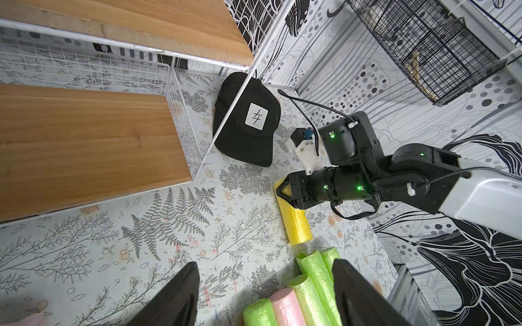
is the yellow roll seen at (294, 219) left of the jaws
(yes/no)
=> No
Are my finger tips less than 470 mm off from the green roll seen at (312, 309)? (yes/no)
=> Yes
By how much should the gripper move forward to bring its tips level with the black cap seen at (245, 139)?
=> 14.2 in
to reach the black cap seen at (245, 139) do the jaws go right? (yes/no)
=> No
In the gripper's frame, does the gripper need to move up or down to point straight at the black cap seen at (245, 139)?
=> Down
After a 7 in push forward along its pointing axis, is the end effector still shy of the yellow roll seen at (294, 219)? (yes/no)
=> Yes
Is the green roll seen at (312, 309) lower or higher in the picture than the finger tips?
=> Lower
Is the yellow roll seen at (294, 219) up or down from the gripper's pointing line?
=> Down
